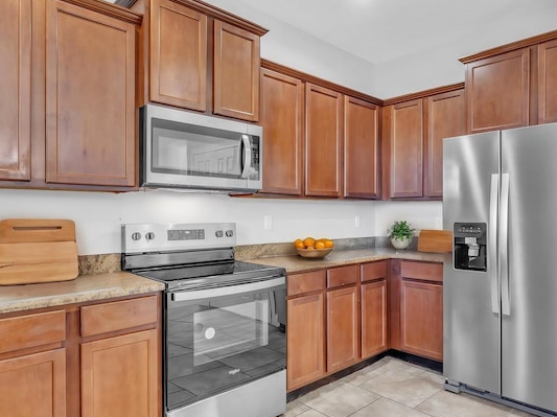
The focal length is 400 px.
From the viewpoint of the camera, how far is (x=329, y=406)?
2.70 meters

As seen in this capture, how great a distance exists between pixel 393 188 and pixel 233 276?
217 cm

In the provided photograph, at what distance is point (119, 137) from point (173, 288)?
2.90 ft

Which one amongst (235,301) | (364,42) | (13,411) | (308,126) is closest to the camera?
(13,411)

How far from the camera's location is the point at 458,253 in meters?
2.80

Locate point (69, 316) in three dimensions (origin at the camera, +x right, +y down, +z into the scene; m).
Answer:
(-0.91, 0.47, 1.79)

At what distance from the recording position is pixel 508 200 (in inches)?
100

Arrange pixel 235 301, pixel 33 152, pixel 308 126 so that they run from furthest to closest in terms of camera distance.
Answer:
pixel 308 126, pixel 235 301, pixel 33 152

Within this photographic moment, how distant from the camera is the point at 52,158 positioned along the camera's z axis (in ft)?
6.67

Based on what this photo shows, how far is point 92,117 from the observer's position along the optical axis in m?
2.15

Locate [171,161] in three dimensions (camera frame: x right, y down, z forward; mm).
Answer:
(-616, -272, 2358)

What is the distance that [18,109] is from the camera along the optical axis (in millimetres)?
1930

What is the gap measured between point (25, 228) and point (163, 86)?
41.4 inches

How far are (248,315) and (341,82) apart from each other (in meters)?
2.66

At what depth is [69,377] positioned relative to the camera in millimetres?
1795

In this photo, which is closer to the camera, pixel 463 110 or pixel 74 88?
pixel 74 88

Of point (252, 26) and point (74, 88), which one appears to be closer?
point (74, 88)

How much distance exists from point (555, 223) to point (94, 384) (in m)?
2.68

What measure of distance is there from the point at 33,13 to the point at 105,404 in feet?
6.18

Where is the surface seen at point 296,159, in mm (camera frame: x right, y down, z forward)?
(143, -388, 3174)

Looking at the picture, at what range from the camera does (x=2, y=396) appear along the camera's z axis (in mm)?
1636

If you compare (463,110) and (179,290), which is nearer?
(179,290)

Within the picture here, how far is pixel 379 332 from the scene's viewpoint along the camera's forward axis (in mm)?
3408
